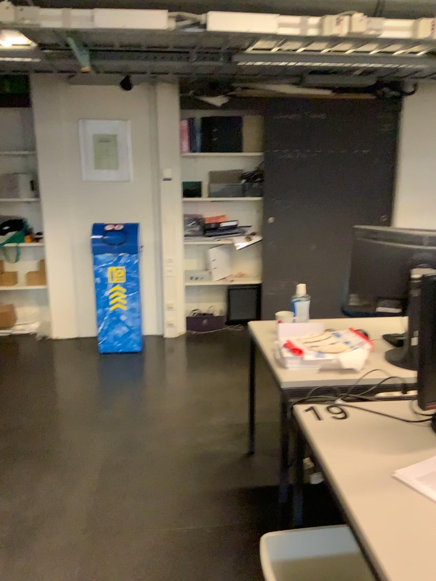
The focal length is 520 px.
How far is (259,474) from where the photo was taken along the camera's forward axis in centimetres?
261

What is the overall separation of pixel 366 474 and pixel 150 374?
275 cm

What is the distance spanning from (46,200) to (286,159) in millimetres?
2146

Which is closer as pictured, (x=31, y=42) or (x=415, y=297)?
(x=415, y=297)

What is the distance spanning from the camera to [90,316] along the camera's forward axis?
4827mm

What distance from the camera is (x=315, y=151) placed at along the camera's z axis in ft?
15.4

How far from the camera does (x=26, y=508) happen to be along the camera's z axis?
92.3 inches

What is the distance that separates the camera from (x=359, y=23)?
257 centimetres

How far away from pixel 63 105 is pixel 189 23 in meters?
2.20

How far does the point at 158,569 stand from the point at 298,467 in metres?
0.67

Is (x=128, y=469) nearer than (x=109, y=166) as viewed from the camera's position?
Yes

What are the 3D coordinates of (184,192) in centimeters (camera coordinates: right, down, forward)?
(-31, -92, 486)

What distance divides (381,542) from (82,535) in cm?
152

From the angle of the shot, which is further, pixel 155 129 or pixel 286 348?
pixel 155 129

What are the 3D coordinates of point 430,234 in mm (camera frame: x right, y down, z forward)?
(851, -226, 2070)

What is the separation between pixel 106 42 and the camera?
2865mm

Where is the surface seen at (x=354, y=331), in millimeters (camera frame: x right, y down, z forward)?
(597, 178, 2255)

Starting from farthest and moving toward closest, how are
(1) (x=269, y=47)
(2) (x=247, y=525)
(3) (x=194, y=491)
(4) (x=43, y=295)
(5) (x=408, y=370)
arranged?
(4) (x=43, y=295) > (1) (x=269, y=47) > (3) (x=194, y=491) > (2) (x=247, y=525) > (5) (x=408, y=370)

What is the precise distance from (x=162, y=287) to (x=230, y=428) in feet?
6.28

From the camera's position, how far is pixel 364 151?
4.73 m

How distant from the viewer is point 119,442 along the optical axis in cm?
291

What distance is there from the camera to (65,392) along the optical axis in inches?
141

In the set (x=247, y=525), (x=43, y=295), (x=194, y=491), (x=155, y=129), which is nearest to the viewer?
(x=247, y=525)
